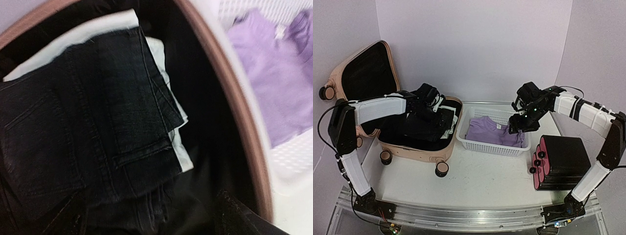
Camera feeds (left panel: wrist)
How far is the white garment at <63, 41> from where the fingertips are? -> about 215 mm
